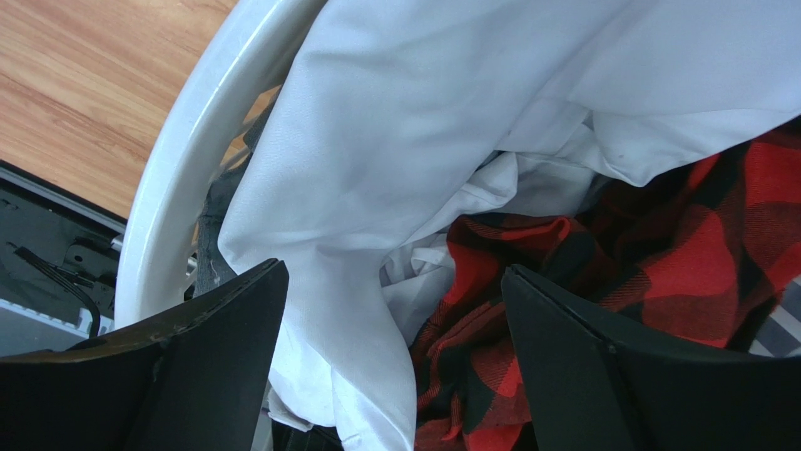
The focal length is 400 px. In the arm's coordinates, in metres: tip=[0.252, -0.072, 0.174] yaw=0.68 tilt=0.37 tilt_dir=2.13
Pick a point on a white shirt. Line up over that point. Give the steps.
White shirt: at (377, 141)
Spot straight below the gripper: (391, 232)
Offset right in the image ~ -0.005 m
Offset up in the image ~ 0.046 m
Image right, in the arm's axes = (cos(yaw), sin(yaw)) = (cos(0.68), sin(0.68)) = (0.778, 0.629)
Image up, in the arm's axes = (-sin(yaw), cos(yaw)) = (-0.629, 0.778)
Move = offset right * image right + offset up * image up = -0.005 * (0.778, 0.629) + 0.046 * (-0.629, 0.778) = (-0.033, 0.033) m
Target = tip + move = (0.252, -0.072) + (-0.033, 0.033) = (0.219, -0.039) m
Length of the move = sqrt((-0.033)**2 + 0.033**2) = 0.047 m
Already lined up (within 0.02 m)? 0.047 >= 0.02, so no
